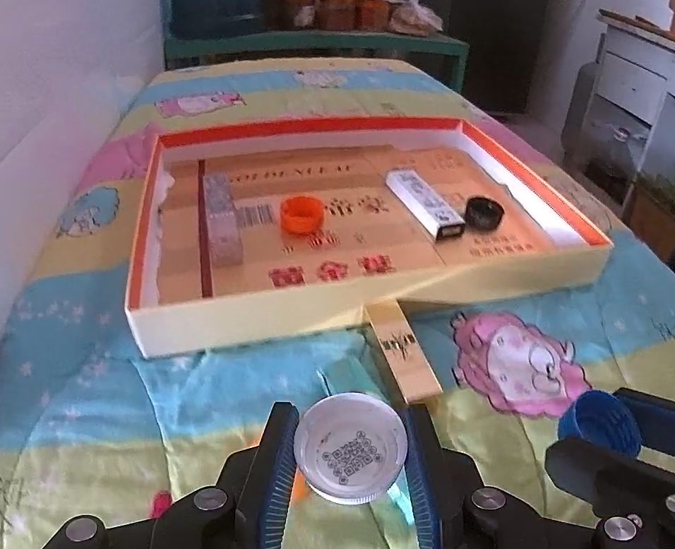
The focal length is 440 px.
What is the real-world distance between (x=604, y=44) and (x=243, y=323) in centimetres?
164.6

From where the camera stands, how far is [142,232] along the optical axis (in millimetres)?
244

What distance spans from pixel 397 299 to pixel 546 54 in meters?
2.515

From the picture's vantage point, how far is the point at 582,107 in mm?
1567

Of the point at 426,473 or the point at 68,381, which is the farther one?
the point at 68,381

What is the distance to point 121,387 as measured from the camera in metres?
0.189

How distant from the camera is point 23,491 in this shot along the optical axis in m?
0.138

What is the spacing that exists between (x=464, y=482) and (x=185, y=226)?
0.259 metres

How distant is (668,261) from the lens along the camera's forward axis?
1.103m

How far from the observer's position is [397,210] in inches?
12.57

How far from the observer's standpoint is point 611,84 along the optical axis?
1.220 meters

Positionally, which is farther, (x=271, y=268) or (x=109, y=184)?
(x=109, y=184)

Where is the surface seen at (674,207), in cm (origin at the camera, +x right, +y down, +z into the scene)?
(106.6, -23.5, 107.3)

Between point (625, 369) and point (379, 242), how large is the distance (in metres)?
0.178

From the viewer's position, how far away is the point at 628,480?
8.8cm

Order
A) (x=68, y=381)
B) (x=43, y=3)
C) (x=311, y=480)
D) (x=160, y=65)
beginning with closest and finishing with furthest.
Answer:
(x=311, y=480)
(x=68, y=381)
(x=43, y=3)
(x=160, y=65)

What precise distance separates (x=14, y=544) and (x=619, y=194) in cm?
171.6

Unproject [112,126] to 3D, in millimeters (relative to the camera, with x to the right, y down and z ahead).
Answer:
(-291, -196, 490)

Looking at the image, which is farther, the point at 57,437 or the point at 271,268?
the point at 271,268

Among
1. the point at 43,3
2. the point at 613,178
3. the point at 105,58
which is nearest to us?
the point at 43,3

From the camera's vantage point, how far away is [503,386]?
0.203 m

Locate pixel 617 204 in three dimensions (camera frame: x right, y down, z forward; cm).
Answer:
(99.2, -26.6, 131.3)

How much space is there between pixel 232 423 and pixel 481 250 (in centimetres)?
20.2
